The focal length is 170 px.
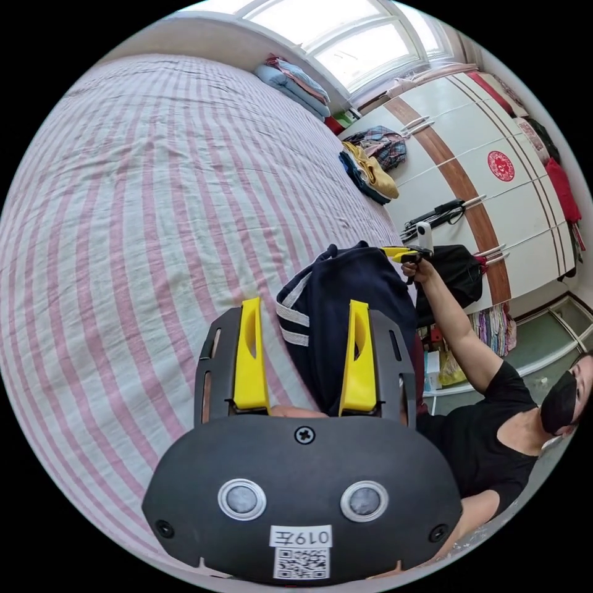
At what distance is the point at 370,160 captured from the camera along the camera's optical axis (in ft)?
3.063

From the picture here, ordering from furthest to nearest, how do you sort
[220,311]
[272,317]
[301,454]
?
[272,317], [220,311], [301,454]

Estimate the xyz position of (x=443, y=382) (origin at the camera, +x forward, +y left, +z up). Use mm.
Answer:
(1671, -1920, -1081)

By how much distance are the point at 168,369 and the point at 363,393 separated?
0.167 m

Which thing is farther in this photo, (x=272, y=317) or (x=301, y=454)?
(x=272, y=317)

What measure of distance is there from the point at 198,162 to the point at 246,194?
108mm

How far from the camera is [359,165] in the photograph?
0.779 metres

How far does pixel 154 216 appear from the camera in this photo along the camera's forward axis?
0.151 metres

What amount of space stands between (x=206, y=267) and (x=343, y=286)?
0.246 metres

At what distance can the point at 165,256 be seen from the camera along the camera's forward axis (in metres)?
0.154

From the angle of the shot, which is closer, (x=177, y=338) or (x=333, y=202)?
(x=177, y=338)

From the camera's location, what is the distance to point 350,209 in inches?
23.54

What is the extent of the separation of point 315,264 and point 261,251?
3.62 inches

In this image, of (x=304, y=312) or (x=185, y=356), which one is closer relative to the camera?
(x=185, y=356)

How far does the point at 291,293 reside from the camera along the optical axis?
245 millimetres

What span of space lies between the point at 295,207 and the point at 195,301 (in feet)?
0.917

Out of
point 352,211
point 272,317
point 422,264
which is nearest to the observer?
point 272,317

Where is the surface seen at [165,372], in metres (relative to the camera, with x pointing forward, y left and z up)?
(0.127, 0.126, -0.068)

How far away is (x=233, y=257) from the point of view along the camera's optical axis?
215 millimetres

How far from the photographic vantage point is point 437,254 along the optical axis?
4.754 ft

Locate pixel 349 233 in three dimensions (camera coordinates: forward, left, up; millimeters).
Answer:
(498, -153, 206)

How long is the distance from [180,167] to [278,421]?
0.334 metres

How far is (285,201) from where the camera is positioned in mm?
318
